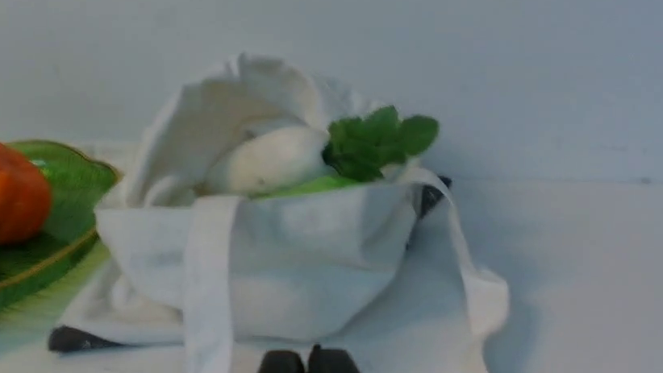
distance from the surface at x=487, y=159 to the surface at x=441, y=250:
13cm
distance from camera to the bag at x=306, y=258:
40cm
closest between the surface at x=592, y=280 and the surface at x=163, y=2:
the surface at x=592, y=280
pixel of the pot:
can't see any pot
